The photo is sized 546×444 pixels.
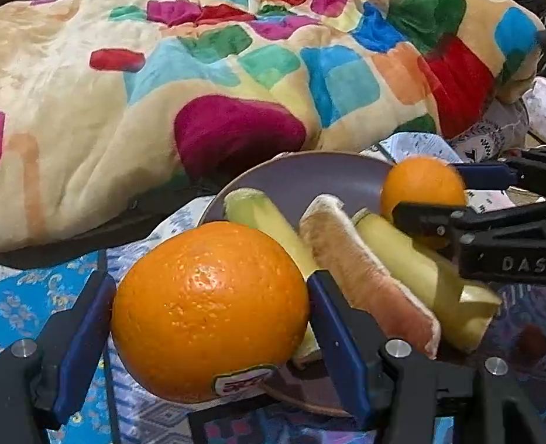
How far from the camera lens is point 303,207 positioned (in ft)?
0.831

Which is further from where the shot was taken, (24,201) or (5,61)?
(5,61)

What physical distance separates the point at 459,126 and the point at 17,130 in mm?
635

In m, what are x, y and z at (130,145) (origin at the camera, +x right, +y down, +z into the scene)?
(-0.145, -0.077, 0.341)

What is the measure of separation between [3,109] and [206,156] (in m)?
0.280

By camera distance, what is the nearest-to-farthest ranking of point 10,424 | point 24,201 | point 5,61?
point 10,424 < point 24,201 < point 5,61

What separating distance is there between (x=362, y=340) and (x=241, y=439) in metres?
0.116

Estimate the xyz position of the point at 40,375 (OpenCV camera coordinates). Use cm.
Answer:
(-5.0, 3.7, 6.4)

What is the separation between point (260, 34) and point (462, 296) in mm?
511

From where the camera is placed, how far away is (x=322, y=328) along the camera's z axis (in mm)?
103

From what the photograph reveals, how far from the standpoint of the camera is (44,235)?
1.094ft

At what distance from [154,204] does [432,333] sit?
0.311 meters

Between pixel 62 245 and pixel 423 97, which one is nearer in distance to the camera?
pixel 62 245

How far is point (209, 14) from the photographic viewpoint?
0.698 m

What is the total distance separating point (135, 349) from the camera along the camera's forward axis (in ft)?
0.296

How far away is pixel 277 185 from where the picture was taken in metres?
0.258

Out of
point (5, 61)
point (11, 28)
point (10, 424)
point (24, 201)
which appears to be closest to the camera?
point (10, 424)

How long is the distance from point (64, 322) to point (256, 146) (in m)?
0.308

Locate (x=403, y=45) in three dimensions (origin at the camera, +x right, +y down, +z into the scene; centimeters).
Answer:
(22.8, -28.0, 52.0)

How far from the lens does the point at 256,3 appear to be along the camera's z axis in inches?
30.72

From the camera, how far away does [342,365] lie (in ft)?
0.285

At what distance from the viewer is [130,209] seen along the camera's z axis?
0.363m

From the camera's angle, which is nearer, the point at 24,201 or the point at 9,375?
the point at 9,375
